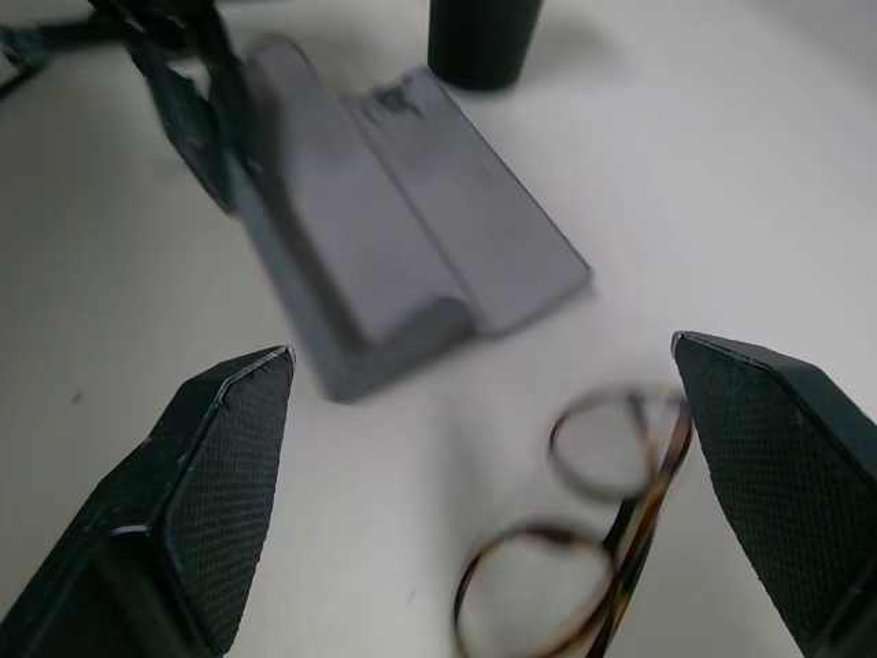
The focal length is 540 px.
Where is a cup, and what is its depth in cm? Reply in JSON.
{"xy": [483, 39], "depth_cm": 29.7}
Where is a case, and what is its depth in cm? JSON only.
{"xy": [413, 221], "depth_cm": 21.6}
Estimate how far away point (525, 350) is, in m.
0.221
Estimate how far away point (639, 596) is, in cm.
16.8
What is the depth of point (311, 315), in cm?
20.8
